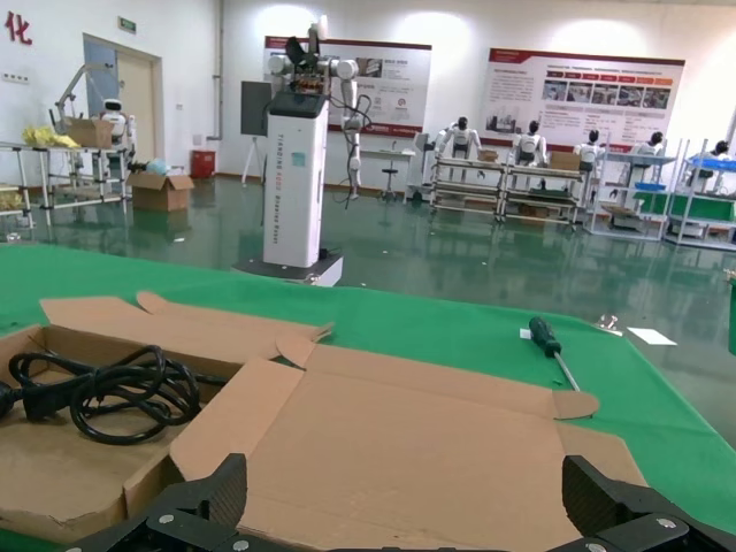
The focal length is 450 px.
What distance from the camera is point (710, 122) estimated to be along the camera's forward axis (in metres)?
5.83

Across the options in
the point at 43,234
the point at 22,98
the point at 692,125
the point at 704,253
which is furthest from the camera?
the point at 692,125

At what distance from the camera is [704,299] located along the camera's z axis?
12.126ft

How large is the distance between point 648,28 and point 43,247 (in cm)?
718.7

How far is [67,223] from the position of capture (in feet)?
13.67

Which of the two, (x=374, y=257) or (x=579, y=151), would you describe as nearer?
(x=374, y=257)

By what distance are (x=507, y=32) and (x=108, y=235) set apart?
18.066 feet

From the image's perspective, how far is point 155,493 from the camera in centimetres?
29.5

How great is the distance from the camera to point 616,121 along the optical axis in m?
6.03

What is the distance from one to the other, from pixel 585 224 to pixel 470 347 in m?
6.19

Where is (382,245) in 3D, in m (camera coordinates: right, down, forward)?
(0.115, -0.324, 4.403)

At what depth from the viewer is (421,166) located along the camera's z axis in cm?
653.5

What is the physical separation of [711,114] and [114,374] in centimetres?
749.3

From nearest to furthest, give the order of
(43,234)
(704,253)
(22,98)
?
1. (43,234)
2. (22,98)
3. (704,253)

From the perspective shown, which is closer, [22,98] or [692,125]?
[22,98]

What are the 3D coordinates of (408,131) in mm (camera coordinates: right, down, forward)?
(551, -2119, 6483)

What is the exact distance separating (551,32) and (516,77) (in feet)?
2.27

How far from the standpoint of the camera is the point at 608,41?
5.86m

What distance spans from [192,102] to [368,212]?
3295 millimetres

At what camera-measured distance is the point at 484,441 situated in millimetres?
358

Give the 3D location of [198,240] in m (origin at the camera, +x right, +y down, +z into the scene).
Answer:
(-1.552, -0.341, 4.054)

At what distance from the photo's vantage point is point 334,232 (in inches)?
184.95
